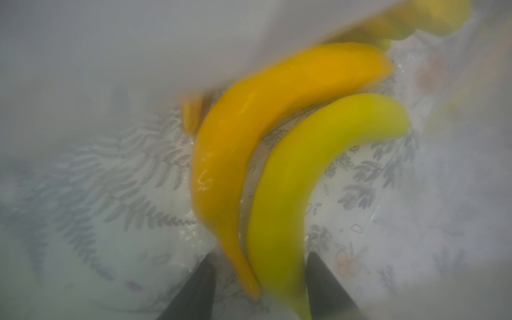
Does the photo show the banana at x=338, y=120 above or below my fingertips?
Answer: The banana at x=338, y=120 appears above the fingertips in the photo.
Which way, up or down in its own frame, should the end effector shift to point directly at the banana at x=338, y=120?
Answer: Go up.
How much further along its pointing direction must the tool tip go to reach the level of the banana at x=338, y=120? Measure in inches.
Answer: 1.6 inches along the approach axis.
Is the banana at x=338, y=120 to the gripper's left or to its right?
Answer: Looks like right.
